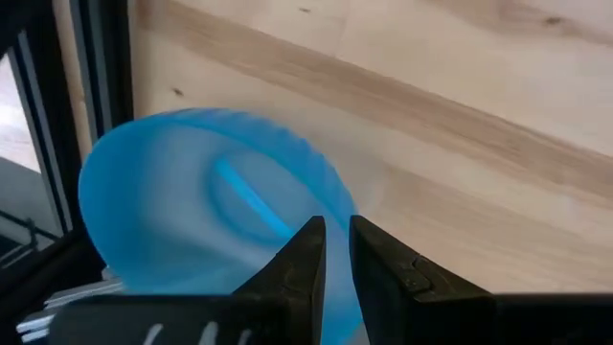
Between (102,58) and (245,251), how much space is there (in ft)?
0.556

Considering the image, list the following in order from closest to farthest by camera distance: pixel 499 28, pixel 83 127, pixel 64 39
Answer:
pixel 499 28 → pixel 64 39 → pixel 83 127

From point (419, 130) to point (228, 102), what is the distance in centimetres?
12.4

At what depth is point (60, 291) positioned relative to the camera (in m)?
0.222

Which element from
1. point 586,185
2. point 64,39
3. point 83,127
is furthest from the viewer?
point 83,127

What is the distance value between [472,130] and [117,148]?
0.649 feet

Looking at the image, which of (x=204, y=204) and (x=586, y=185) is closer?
(x=586, y=185)

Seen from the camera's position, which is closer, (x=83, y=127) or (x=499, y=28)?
(x=499, y=28)

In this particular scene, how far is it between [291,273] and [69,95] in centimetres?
26.8

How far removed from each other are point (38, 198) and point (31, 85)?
5.63 inches

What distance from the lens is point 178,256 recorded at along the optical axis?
233mm

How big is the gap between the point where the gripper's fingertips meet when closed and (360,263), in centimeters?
2.4

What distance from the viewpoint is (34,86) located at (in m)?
0.224

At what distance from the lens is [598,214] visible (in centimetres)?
17.8

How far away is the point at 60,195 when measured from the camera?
273mm

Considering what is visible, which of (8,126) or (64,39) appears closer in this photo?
(64,39)

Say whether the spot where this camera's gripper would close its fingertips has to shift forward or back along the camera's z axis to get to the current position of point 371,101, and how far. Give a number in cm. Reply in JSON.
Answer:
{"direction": "forward", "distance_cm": 7.2}

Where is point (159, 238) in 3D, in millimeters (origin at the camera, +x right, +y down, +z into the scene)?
(-109, 45, 225)

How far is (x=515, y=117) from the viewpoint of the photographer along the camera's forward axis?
16.4cm

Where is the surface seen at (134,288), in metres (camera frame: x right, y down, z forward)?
(-0.119, 0.077, 0.211)

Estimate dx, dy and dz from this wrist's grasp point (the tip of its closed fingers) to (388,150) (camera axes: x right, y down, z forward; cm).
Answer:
(4.0, -3.5, 8.4)

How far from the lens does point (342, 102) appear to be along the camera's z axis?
0.186 m

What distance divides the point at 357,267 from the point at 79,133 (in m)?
0.272

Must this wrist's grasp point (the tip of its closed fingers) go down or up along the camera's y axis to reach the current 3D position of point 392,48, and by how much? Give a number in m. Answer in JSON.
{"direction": "up", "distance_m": 0.087}

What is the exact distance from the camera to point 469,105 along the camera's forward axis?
16.8 centimetres

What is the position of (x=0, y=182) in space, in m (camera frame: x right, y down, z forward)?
(-0.325, 0.007, 0.323)

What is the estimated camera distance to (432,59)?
6.37 inches
